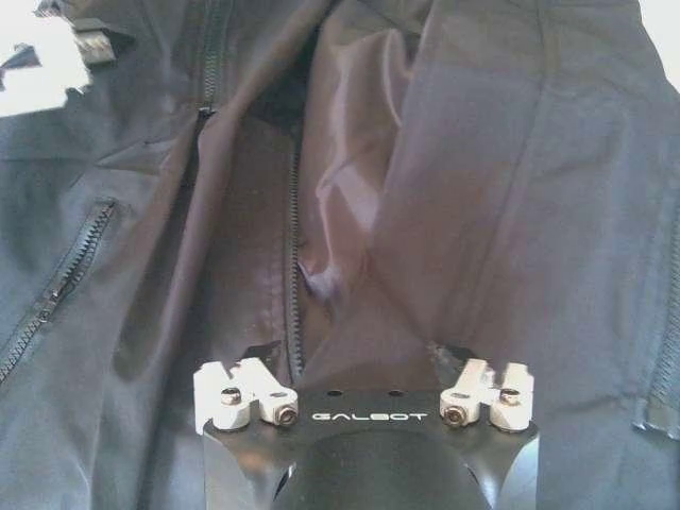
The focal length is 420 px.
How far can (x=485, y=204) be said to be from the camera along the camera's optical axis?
0.23m

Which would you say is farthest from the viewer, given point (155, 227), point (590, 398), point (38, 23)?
point (155, 227)

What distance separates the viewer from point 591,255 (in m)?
0.22

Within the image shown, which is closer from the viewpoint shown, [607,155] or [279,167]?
[607,155]

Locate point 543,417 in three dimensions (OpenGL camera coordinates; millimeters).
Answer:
(102, -77, -202)

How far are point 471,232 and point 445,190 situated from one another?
27 millimetres

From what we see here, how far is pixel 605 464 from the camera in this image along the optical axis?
199 millimetres

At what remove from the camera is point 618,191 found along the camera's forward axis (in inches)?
8.69

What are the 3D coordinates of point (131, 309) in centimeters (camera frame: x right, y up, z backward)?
(-11.7, -2.9, -23.8)

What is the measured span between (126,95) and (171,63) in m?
0.04

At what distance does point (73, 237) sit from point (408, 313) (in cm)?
20.9

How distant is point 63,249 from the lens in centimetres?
25.4

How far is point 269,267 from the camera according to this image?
257 millimetres

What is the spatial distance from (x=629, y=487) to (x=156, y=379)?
243 millimetres

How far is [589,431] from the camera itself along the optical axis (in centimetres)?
20.1

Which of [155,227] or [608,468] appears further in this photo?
[155,227]

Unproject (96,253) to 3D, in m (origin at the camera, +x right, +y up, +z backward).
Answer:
(-0.146, 0.003, -0.254)

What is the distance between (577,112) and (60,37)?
0.25 metres

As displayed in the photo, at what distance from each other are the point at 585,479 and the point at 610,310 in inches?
3.27

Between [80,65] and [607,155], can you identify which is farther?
[607,155]

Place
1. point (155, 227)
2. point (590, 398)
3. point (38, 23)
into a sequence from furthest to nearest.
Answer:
point (155, 227) → point (590, 398) → point (38, 23)

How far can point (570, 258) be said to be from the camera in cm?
21.8

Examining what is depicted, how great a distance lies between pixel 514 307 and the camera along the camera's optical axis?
0.22m
